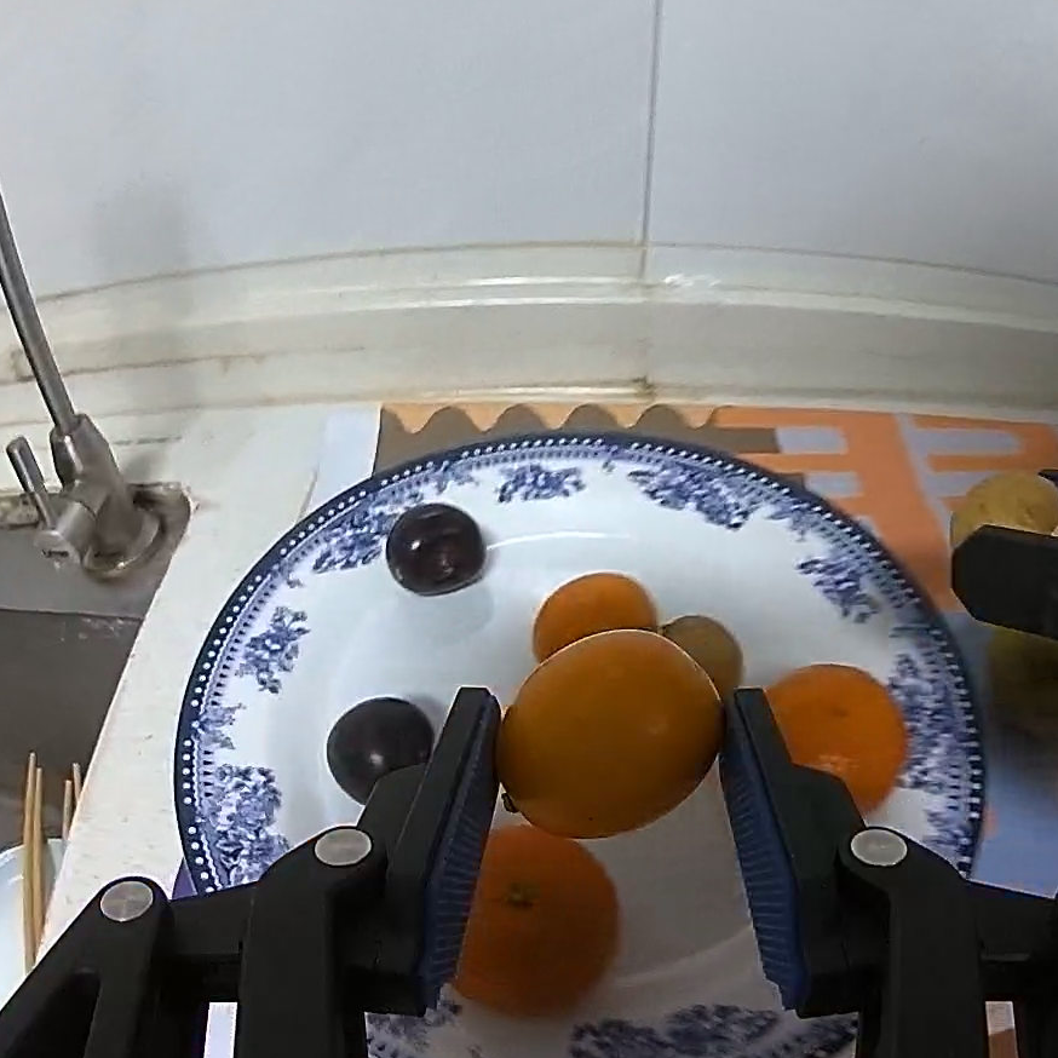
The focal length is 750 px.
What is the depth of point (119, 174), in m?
0.24
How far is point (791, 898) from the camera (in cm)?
7.4
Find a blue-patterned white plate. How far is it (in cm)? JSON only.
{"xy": [680, 1033], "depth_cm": 12.8}
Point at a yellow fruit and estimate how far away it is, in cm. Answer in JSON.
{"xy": [614, 726], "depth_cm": 10.8}
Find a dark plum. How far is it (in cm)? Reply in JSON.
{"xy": [378, 737], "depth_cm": 16.3}
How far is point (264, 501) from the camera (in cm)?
26.2
